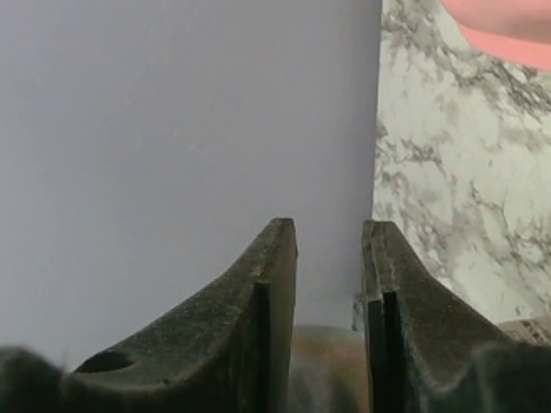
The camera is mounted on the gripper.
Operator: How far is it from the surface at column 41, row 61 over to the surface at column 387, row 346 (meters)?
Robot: ~0.71 m.
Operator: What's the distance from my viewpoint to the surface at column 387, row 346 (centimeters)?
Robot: ~8 cm.
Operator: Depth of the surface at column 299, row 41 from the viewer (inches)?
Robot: ~30 in.
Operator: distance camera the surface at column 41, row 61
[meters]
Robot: ~0.72 m.
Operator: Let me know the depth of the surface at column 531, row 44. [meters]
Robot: ~0.29 m.
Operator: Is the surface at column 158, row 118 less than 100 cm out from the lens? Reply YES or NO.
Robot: YES.
